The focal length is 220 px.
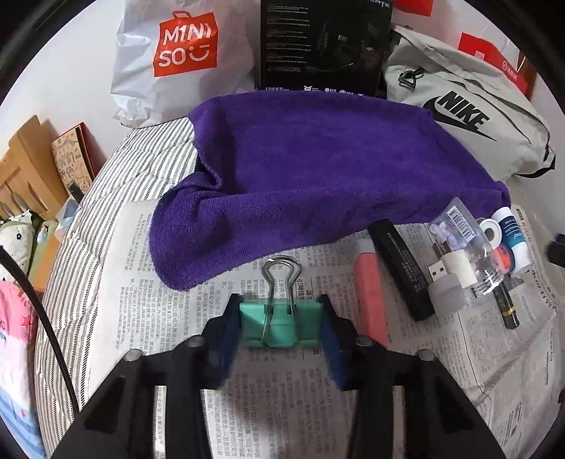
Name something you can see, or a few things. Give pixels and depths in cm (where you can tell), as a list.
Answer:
- pink marker [369,296]: 11.4 cm
- black headset box [321,46]
- green binder clip [300,330]: 10.8 cm
- black tube [400,268]: 12.9 cm
- clear pill bottle [459,226]
- white Miniso bag [169,67]

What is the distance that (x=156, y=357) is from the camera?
0.069 metres

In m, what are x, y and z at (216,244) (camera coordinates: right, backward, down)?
(-0.037, -0.126, 0.000)

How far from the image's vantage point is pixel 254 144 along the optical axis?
209 mm

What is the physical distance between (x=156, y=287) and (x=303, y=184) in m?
0.138

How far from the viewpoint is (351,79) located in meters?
0.279

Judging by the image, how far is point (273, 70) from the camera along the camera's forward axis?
0.269 metres

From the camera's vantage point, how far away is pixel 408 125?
0.260 m

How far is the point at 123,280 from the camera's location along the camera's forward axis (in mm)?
126

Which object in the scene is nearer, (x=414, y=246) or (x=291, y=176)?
(x=414, y=246)

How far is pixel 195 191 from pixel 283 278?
0.251 ft

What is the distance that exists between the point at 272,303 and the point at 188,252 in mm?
56

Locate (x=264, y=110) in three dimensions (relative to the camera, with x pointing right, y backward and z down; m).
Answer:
(-0.019, -0.239, -0.172)

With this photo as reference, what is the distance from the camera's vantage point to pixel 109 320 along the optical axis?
0.360 ft

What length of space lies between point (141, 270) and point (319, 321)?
4.85 inches

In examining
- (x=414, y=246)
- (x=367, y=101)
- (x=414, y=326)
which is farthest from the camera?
(x=367, y=101)

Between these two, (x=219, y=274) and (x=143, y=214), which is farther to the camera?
(x=143, y=214)

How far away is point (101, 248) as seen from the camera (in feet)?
0.475
